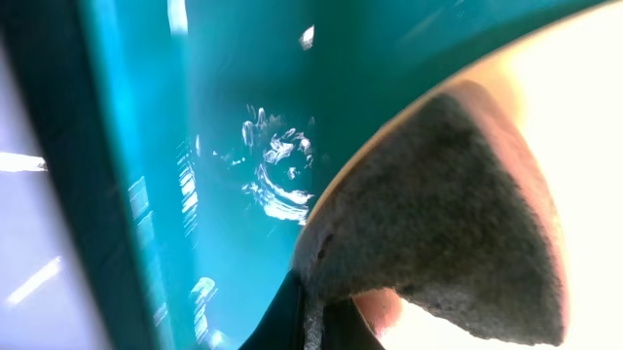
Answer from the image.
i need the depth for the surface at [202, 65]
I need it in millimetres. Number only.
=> 88
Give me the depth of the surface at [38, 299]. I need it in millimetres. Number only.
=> 157
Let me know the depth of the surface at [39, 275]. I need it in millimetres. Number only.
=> 147
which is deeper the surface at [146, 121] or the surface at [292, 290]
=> surface at [146, 121]
